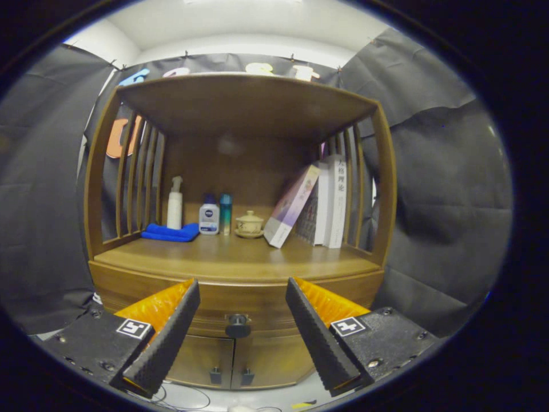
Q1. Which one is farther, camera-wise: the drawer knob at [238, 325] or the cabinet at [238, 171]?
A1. the cabinet

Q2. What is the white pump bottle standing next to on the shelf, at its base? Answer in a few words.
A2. A folded blue cloth

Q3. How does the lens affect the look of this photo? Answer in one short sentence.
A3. It gives a curved fisheye view with dark corners.

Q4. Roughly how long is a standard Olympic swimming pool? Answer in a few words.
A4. About 50 metres

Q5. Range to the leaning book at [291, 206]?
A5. about 43.9 cm

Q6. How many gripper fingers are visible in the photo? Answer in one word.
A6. Two

